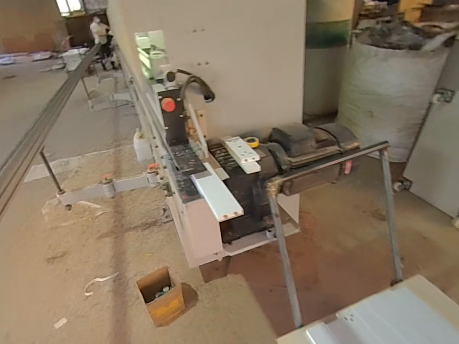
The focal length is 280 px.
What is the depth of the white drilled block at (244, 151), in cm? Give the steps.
Edge pixels: (223, 140), (259, 159)
Physical size ≈ 15.5 cm
Size in the image = √((259 − 223)² + (159 − 140)²) = 41 px
Distance = focal length × physical size ÷ size in the image = 280 × 15.5 ÷ 41 = 105.9 cm
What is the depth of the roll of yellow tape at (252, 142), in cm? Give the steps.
Edge pixels: (244, 140), (259, 140)
Physical size ≈ 6.1 cm
Size in the image = 259 − 244 = 15 px
Distance = focal length × physical size ÷ size in the image = 280 × 6.1 ÷ 15 = 113.9 cm
